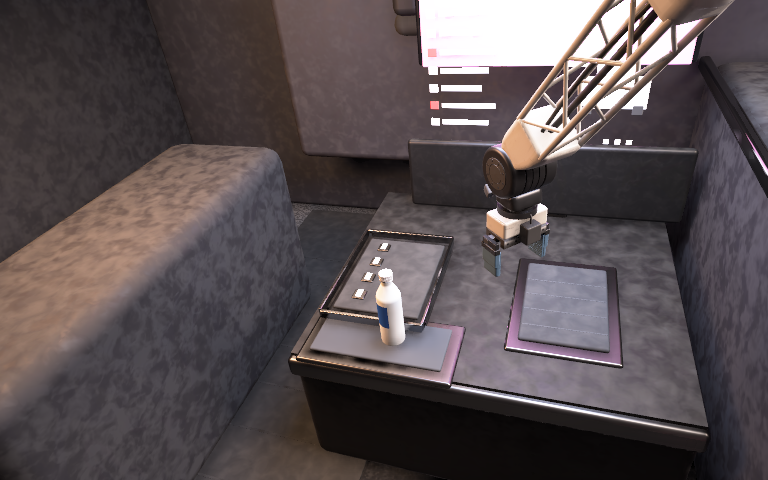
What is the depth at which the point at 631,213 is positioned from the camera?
1620mm

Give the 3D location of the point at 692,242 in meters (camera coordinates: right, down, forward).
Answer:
(0.954, 0.008, 1.603)

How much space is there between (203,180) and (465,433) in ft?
3.512

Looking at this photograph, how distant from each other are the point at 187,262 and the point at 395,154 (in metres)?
1.023

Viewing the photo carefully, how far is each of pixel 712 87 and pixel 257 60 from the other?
1856 mm

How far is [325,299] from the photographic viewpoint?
141.2 centimetres

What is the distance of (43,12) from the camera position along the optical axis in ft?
6.490

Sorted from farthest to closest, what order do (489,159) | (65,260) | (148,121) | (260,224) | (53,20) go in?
(148,121), (53,20), (260,224), (65,260), (489,159)

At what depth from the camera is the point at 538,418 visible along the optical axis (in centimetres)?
115.3

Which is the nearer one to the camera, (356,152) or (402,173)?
(356,152)

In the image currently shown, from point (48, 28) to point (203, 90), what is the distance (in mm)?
734

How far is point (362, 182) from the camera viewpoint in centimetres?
264.7

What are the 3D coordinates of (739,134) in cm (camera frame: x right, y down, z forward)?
(80.9, -24.0, 118.0)

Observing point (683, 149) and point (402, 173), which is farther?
point (402, 173)

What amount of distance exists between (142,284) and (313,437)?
0.724m

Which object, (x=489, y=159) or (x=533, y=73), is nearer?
(x=489, y=159)

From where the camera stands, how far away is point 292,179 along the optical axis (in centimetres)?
277.5

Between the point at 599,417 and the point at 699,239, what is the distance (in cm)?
74.3

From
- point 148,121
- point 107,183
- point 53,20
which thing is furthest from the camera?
point 148,121

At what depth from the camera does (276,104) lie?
2542mm

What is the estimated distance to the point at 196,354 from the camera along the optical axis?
4.788 ft

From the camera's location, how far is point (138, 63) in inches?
95.95

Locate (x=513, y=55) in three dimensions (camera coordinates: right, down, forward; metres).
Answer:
(0.356, -0.508, 1.427)
